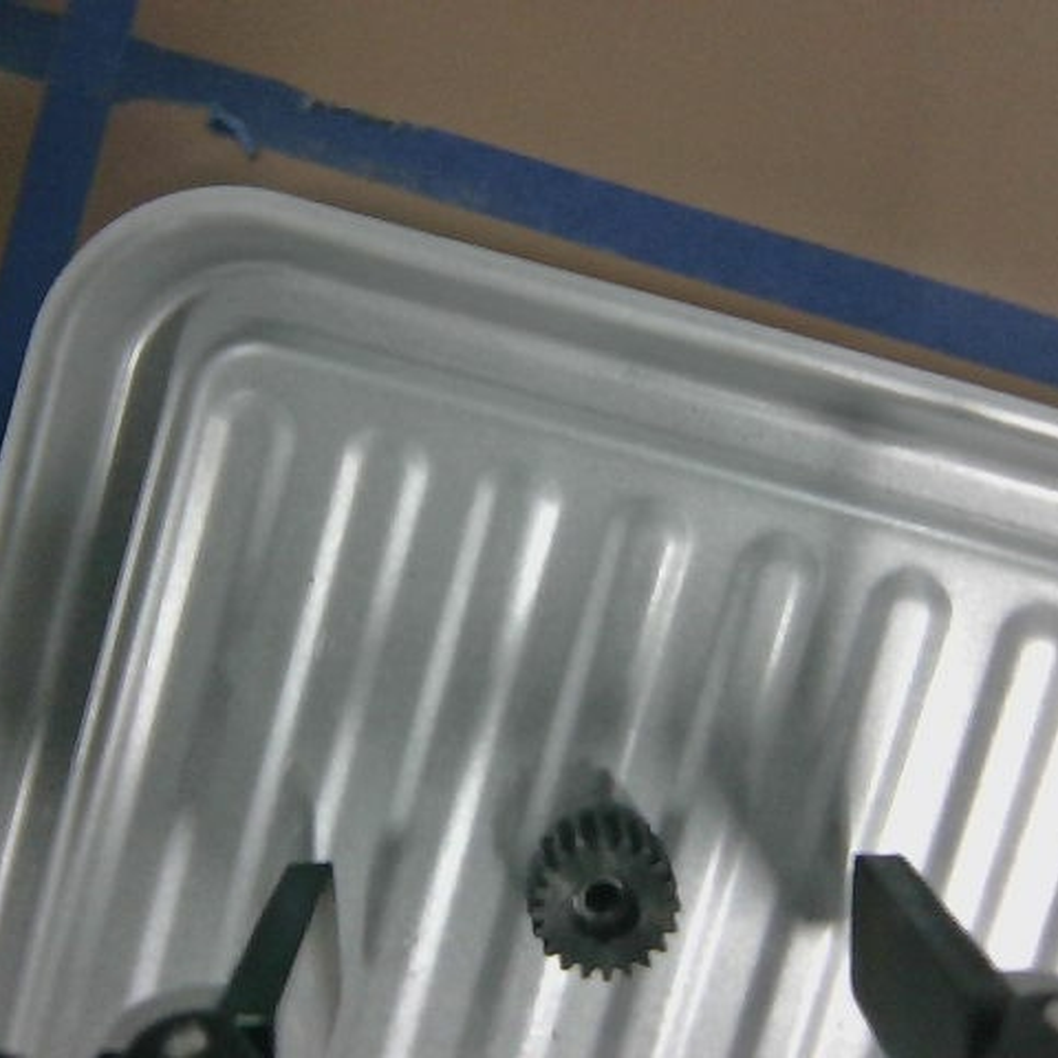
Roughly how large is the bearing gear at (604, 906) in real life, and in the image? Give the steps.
Actual size ≈ 2.2 cm
Opposite edges: (581, 811), (620, 967)
Size in pixels = √((620 - 581)² + (967 - 811)²) = 161 px
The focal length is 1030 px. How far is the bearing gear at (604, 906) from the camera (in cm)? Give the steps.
Distance = focal length × actual size / size in pixels = 1030 × 2.2 / 161 = 14.1 cm
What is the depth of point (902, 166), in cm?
15.2
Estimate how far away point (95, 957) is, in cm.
15.8
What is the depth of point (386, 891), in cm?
13.9
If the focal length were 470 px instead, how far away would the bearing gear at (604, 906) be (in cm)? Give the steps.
Distance = focal length × actual size / size in pixels = 470 × 2.2 / 161 = 6.4 cm
